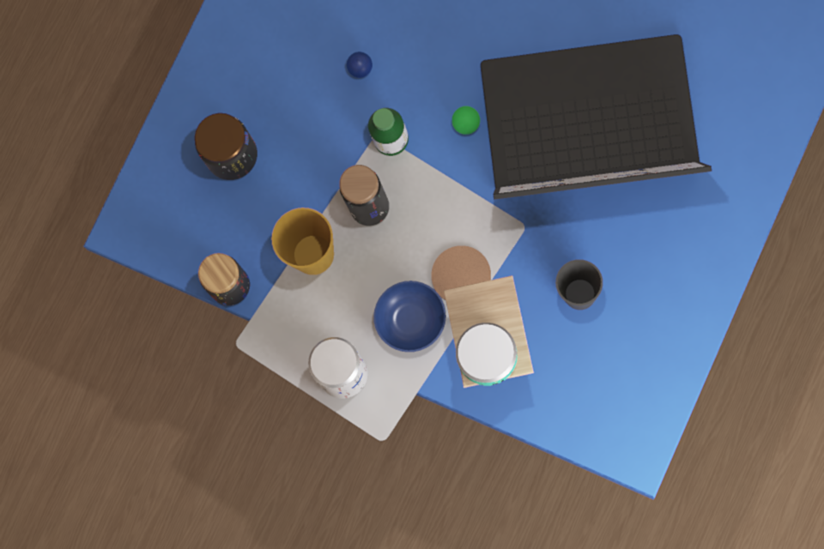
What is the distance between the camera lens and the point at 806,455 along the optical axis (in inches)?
141.38

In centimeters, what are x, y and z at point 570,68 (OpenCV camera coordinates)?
(23.9, -31.1, 302.8)

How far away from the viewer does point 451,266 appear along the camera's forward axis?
298.9cm

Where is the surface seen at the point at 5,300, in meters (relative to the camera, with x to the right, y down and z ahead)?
(-0.767, 0.049, 3.790)

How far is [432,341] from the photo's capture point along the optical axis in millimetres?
2942

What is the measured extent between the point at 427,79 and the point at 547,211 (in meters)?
0.277

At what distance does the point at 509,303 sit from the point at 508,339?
0.068 meters

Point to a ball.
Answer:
(465, 120)

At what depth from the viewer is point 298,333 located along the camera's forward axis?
2.994 metres

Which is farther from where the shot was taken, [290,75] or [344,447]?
[344,447]

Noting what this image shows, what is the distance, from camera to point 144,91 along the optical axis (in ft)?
12.634

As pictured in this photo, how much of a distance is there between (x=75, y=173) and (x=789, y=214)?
4.413ft

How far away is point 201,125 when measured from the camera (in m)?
2.966

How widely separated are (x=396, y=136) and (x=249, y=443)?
3.068 ft

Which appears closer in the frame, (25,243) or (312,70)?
(312,70)

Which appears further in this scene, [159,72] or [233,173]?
[159,72]

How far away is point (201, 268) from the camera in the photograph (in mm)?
2925

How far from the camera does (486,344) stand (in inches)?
109.71
